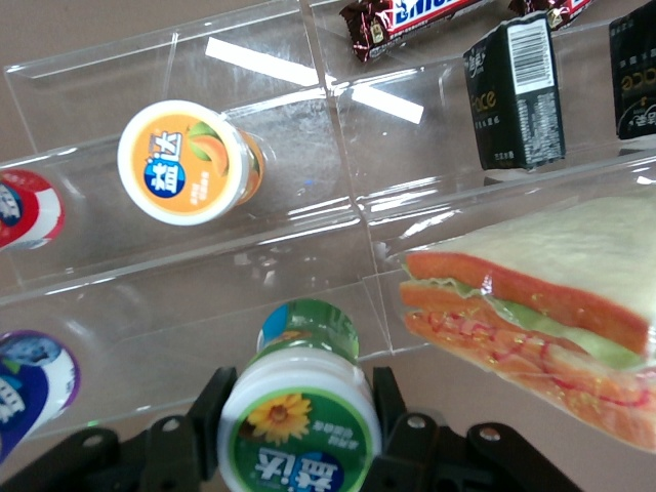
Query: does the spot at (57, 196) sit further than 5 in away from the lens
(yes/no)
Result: yes
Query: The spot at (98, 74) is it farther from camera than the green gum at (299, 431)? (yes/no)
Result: yes
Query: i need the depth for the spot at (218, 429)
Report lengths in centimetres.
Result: Approximately 12.2 cm.
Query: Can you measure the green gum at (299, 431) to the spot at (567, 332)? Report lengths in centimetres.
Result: It comes to 8.8 cm.
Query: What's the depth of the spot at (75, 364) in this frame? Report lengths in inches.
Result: Looks like 8.1 in.
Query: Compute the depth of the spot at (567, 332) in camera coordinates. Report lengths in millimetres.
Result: The camera is 120 mm from the spot at (567, 332).
